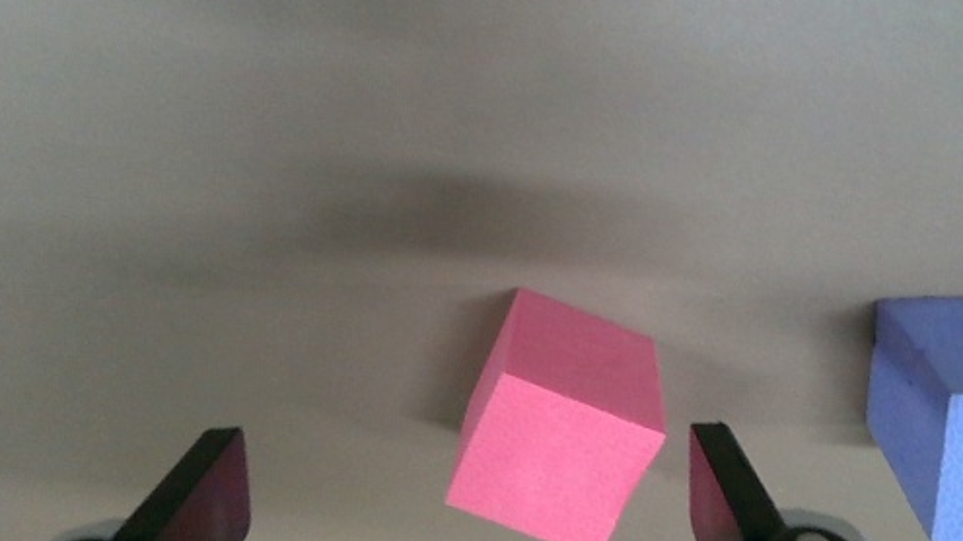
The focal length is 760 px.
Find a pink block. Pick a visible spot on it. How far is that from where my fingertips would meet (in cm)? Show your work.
Where the fingertips would meet: pixel (470, 434), depth ≈ 16.4 cm
Pink block: pixel (565, 431), depth ≈ 25.2 cm
Ahead = object depth - fingertip depth = 25.2 - 16.4 = 8.8 cm
Right of the fingertips ≈ 2.6 cm
Down from the fingertips ≈ 3.1 cm
Total distance = sqrt(ahead^2 + right^2 + down^2) = sqrt(8.8^2 + 2.6^2 + 3.1^2) = 9.7 cm
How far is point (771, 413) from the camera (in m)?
0.305
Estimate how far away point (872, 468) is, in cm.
30.9
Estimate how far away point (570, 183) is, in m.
0.283
